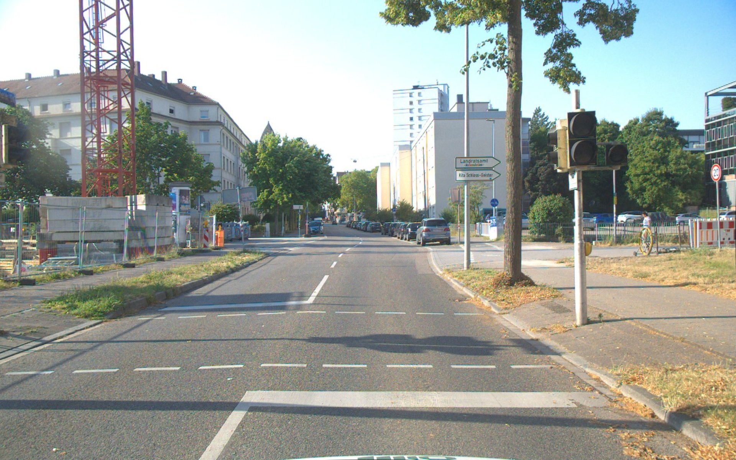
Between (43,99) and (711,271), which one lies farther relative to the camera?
(43,99)

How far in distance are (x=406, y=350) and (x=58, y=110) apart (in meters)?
76.7

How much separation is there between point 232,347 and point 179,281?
854cm

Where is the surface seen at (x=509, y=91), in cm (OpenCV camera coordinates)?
(281, -267, 1283)

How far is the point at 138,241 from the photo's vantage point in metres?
30.0

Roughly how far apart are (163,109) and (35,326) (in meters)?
69.9

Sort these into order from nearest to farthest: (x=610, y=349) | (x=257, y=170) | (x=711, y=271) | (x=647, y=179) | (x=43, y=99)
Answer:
(x=610, y=349) → (x=711, y=271) → (x=257, y=170) → (x=43, y=99) → (x=647, y=179)

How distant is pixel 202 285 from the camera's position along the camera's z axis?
1657 cm

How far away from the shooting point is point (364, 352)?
7442 mm

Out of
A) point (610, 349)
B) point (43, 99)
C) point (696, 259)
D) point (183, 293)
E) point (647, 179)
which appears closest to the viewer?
point (610, 349)

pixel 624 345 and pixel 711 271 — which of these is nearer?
pixel 624 345

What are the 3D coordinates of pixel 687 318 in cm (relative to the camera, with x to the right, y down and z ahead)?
(431, 121, 852)

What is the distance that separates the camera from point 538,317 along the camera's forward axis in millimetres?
9840

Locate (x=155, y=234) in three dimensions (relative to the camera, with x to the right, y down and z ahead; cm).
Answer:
(-1110, 41, 3140)

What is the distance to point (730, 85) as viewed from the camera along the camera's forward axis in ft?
262

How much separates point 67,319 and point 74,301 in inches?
48.8

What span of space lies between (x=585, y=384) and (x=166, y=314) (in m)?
7.81

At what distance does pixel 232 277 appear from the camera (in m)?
18.6

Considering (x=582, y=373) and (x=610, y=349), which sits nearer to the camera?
(x=582, y=373)

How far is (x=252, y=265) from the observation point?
2388cm

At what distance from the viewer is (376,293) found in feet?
44.3

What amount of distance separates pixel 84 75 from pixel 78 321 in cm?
2487

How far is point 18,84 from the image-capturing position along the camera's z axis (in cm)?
7996
